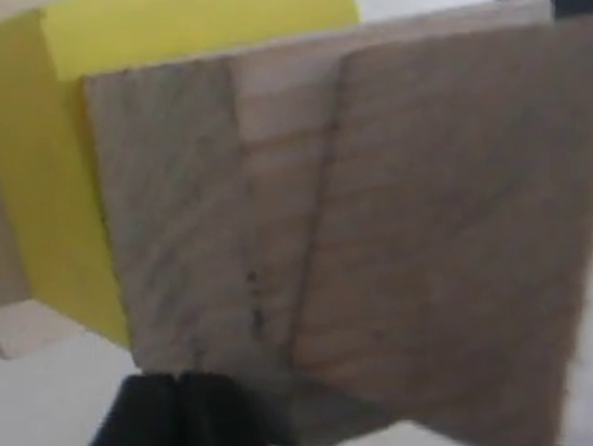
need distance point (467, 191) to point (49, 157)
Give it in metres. 0.090m
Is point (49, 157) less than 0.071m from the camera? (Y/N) N
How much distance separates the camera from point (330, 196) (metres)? 0.109m
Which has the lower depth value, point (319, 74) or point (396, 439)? point (319, 74)
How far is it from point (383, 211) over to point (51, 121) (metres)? 0.072m
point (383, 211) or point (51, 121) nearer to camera point (383, 211)
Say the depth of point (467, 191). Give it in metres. 0.092m
